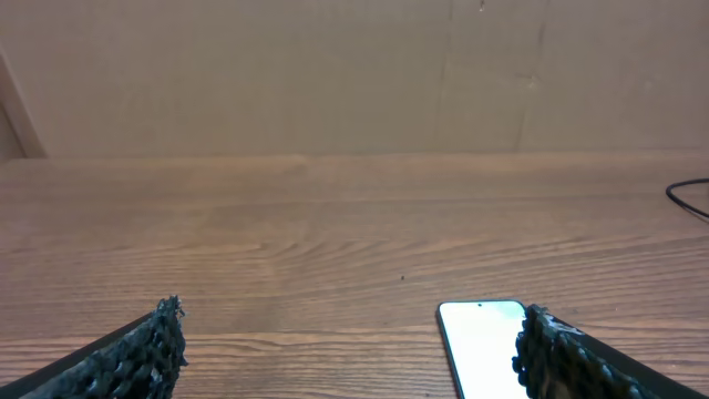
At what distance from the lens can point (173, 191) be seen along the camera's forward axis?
509mm

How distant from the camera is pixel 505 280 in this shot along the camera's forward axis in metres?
0.35

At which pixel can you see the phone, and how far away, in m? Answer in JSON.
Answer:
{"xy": [478, 344], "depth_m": 0.278}

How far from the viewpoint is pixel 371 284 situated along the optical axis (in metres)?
0.35

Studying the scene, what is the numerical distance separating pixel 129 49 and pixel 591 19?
27.28 inches

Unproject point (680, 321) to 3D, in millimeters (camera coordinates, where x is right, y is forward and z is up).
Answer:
(277, 303, -104)

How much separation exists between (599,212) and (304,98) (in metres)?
0.45

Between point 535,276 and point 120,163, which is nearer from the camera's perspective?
point 535,276

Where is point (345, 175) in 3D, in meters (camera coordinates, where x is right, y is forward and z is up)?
(-0.016, 0.546, 0.037)

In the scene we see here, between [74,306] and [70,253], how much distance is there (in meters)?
0.10

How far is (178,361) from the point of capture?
0.10 m

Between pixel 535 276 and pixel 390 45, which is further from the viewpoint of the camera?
pixel 390 45

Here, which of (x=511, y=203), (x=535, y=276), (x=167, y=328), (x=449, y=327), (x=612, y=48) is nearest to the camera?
(x=167, y=328)

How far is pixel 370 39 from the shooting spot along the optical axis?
539mm

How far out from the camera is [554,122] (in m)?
0.60

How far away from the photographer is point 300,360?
27.4cm

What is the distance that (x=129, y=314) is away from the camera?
31.4 centimetres

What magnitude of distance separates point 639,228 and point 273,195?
0.46 m
